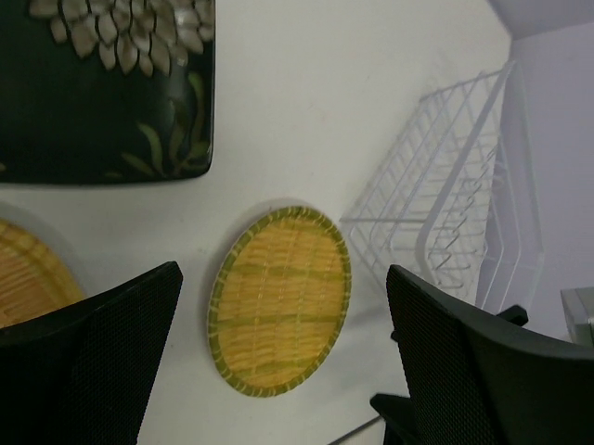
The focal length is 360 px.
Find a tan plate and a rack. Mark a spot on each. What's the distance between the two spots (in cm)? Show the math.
Tan plate: pixel (279, 301), depth ≈ 34.0 cm
Rack: pixel (462, 249), depth ≈ 68.0 cm
Offset across the image ≈ 33.0 cm
Depth offset = 68.0 - 34.0 = 34.0 cm
Straight-line distance = √(offset across the image² + depth offset²) = √(33.0² + 34.0²) = 47.4 cm
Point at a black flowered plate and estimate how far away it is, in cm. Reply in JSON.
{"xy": [106, 79], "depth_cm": 21.7}
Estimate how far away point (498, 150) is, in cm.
77.5
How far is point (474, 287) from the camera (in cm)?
75.1
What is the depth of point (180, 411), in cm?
29.0
